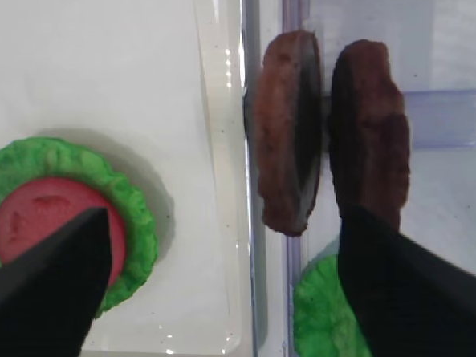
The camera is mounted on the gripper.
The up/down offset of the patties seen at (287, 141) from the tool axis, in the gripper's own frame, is 0.7 inches up.
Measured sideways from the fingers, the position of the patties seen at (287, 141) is 0.9 inches right.
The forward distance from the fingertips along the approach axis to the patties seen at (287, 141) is 1.3 inches.
